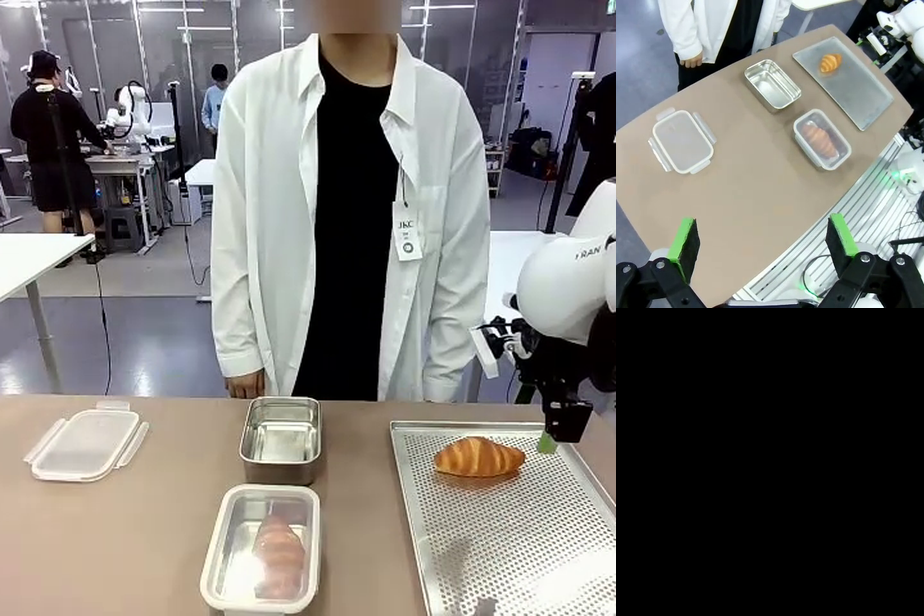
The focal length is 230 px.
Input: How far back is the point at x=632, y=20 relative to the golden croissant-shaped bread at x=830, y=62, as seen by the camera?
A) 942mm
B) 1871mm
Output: A)
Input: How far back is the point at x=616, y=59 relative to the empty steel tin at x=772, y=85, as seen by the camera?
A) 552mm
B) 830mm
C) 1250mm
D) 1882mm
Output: B)
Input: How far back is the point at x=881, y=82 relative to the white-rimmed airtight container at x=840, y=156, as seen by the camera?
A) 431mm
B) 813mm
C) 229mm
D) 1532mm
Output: C)
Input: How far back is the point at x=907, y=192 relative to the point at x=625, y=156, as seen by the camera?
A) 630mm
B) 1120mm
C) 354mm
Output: C)
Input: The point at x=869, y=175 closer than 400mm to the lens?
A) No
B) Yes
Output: A)
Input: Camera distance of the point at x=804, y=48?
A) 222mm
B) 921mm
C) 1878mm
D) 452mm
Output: B)
